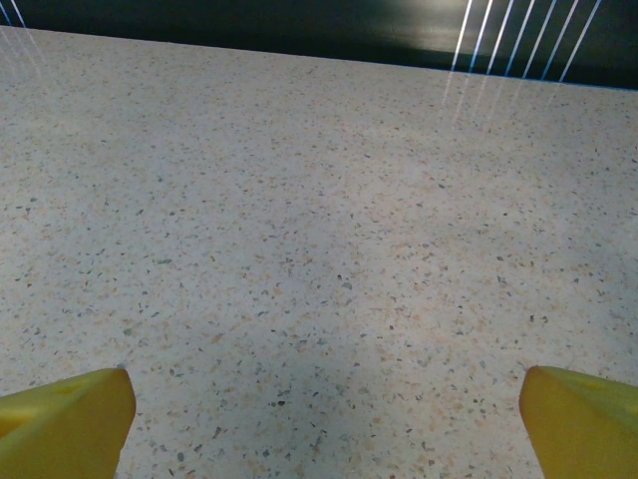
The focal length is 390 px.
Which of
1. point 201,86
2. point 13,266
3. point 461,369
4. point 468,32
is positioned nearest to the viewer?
point 461,369

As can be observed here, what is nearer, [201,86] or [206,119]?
[206,119]

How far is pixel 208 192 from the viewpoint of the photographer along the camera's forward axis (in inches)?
10.06

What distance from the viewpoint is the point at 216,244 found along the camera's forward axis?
0.737 feet

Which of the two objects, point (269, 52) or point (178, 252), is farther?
point (269, 52)

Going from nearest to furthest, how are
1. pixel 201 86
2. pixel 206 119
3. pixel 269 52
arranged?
pixel 206 119 < pixel 201 86 < pixel 269 52

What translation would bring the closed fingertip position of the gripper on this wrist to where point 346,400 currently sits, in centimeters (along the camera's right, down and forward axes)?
(1.0, 3.3, 7.4)

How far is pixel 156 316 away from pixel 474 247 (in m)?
0.179

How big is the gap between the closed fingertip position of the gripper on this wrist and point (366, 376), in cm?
8.7

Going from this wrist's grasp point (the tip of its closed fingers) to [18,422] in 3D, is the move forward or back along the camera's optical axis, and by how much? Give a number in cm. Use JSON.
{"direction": "back", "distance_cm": 2.2}

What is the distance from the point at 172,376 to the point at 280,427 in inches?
2.10

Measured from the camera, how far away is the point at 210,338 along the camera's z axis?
185 mm

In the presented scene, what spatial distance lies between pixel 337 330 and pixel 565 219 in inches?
6.70

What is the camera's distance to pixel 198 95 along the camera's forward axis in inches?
13.47

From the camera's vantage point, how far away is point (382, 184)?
26.6cm

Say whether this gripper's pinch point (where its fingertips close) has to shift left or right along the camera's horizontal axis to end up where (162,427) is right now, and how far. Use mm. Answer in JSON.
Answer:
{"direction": "left", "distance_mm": 65}

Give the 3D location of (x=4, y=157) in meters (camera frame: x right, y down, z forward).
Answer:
(-0.225, -0.062, 0.275)

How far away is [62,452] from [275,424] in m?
0.100

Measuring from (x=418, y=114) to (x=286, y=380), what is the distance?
9.95 inches

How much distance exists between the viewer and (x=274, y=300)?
0.657ft

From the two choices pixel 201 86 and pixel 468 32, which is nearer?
pixel 201 86

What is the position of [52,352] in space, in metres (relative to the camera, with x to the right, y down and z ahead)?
(-0.123, 0.050, 0.178)

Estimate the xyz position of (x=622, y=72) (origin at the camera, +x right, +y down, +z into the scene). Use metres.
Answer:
(0.304, -0.172, 0.389)

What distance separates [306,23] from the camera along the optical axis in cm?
40.7

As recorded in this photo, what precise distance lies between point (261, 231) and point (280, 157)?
7.5 centimetres

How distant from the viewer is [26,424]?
6.6 cm

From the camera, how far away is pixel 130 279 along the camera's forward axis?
8.13 inches
